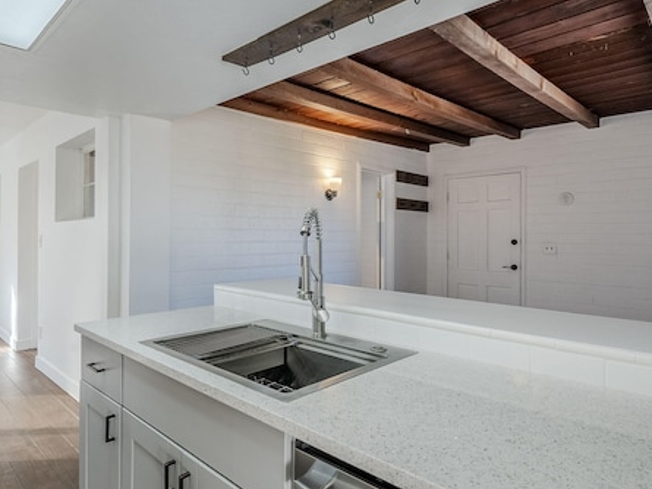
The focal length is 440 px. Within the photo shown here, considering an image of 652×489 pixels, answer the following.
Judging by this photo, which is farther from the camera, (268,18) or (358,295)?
(358,295)

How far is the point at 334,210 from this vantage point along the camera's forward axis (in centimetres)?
449

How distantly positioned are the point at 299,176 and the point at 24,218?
3157mm

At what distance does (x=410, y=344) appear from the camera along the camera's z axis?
1603 mm

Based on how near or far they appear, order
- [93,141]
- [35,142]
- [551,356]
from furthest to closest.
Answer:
1. [35,142]
2. [93,141]
3. [551,356]

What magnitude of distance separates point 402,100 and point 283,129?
1.14m

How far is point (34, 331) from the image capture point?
4736 mm

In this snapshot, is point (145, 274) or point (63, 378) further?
point (63, 378)

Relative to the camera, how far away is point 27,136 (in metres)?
4.31

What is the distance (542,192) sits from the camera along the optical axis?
4.89 m

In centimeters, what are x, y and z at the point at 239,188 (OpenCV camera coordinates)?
(-73, -47, 358)

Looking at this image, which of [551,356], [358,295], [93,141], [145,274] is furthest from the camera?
[93,141]

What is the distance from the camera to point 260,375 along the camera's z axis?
167 centimetres

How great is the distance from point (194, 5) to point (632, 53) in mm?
2783

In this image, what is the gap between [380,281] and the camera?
5184mm

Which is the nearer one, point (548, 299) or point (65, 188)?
point (65, 188)

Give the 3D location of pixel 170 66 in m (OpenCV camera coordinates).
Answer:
(-0.77, -0.88, 2.08)

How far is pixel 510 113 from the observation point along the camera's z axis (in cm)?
431

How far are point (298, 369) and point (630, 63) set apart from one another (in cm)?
305

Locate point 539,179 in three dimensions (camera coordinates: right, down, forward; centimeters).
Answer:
(224, -70, 492)

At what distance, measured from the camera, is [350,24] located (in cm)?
170

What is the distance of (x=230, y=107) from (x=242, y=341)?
2.30m

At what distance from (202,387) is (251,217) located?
2.55 meters
